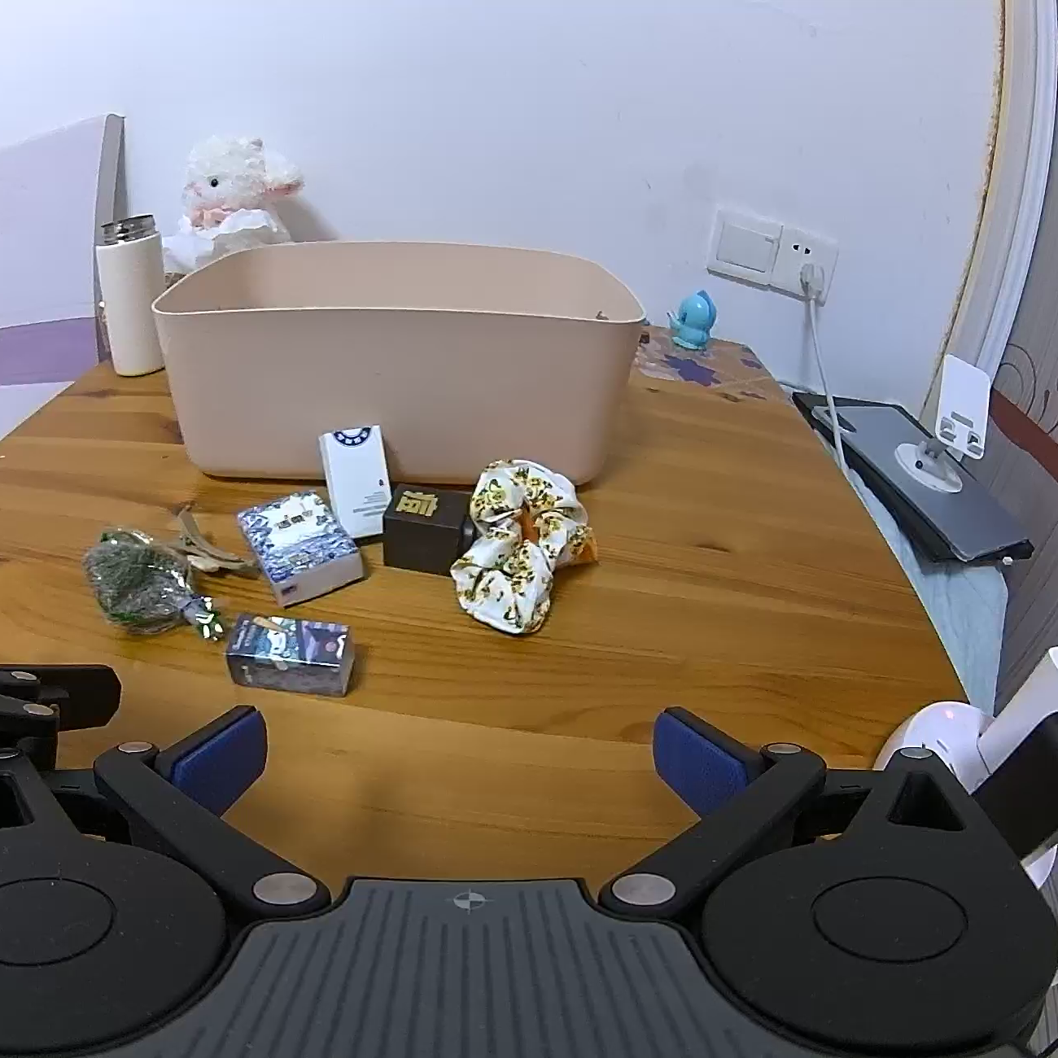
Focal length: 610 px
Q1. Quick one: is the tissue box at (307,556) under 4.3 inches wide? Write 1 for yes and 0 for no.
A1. 1

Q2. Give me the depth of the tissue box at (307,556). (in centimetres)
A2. The depth is 29.3 centimetres.

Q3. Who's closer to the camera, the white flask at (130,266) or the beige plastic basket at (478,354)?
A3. Should be the beige plastic basket.

